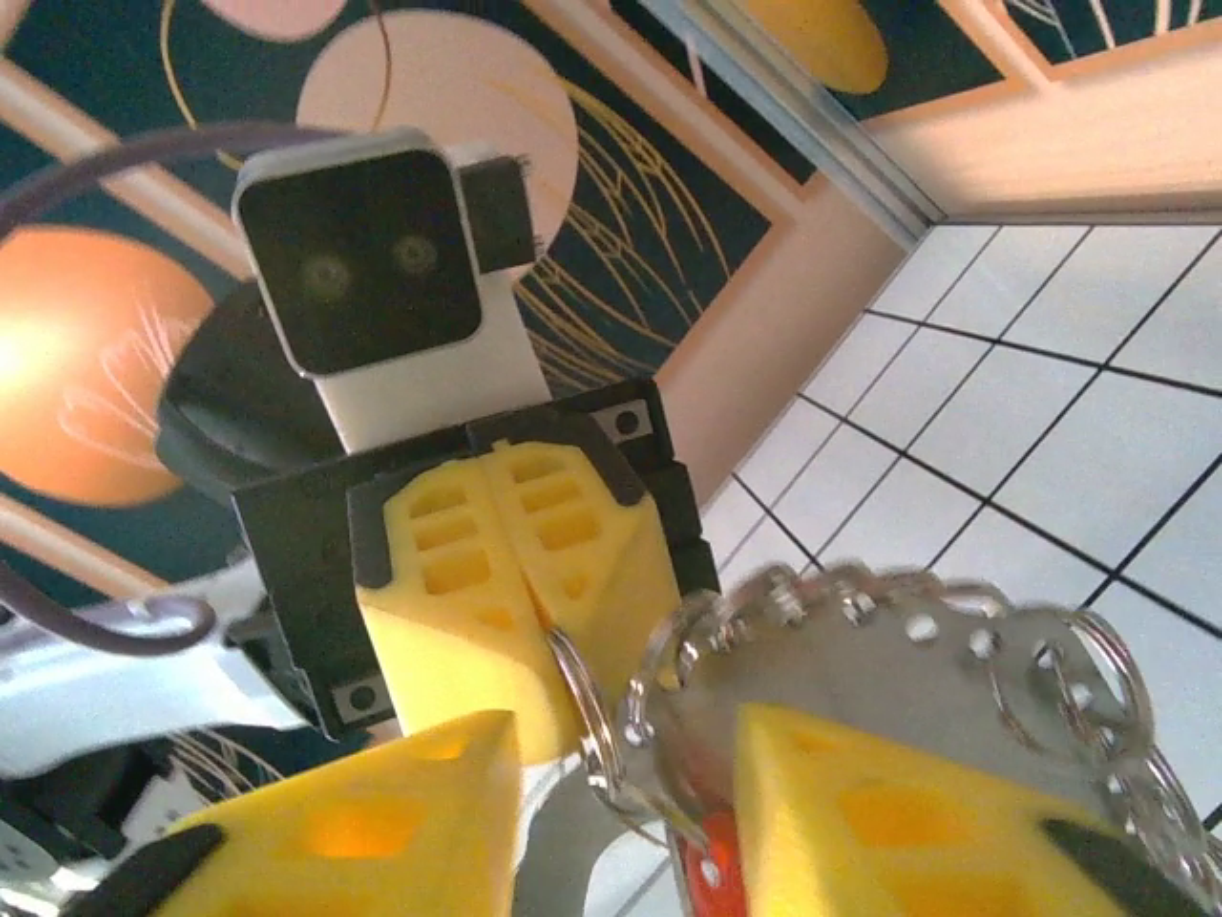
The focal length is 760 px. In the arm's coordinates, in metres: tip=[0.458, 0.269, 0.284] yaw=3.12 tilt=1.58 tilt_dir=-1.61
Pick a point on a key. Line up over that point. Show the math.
Key: at (718, 883)
Where the gripper would land: (724, 806)
Error right in the picture ≈ -0.009 m
Error up in the picture ≈ -0.003 m
Picture right, in the arm's axes = (cos(yaw), sin(yaw)) = (cos(3.12), sin(3.12)) = (-1.000, 0.022)
Picture up, in the arm's axes = (-sin(yaw), cos(yaw)) = (-0.022, -1.000)
Move = error right × picture right + error up × picture up = -0.009 × (-1.000, 0.022) + (-0.003) × (-0.022, -1.000) = (0.009, 0.003) m
New position = tip + move = (0.458, 0.269) + (0.009, 0.003) = (0.467, 0.272) m
Distance to move = √(0.009² + 0.003²) = 0.009 m
Lined up before the move (within 0.02 m)? 0.009 < 0.02, so yes
